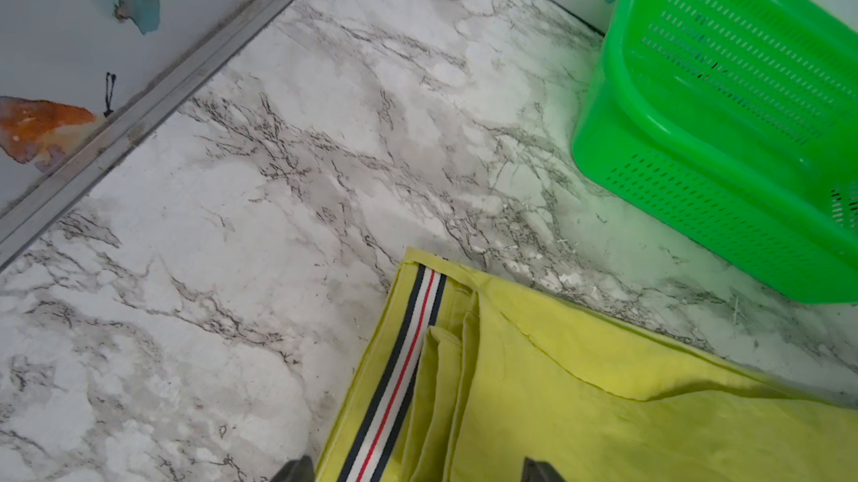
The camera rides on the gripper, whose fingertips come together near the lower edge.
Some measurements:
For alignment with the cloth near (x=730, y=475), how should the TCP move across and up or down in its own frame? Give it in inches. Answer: Move the gripper 8.0 in right and 4.3 in down.
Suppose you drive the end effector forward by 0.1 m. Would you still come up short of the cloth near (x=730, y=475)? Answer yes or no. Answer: no
